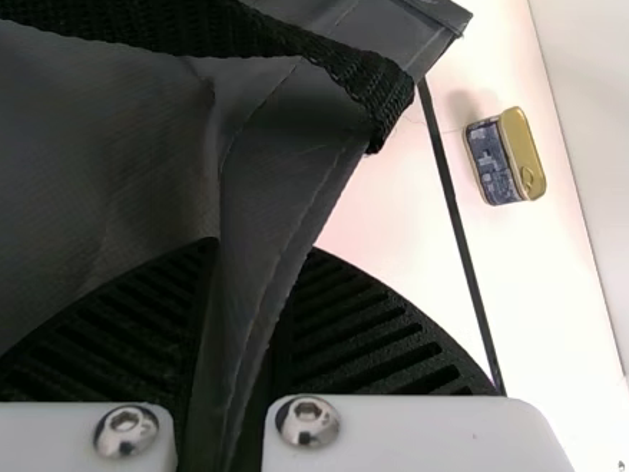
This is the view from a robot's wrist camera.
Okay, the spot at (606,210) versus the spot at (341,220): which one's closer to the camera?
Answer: spot at (341,220)
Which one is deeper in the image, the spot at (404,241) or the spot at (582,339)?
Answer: spot at (582,339)
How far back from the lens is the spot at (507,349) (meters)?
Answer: 0.580
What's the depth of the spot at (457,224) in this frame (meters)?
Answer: 0.554
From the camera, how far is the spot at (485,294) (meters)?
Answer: 0.565
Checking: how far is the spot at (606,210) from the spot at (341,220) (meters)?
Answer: 0.455
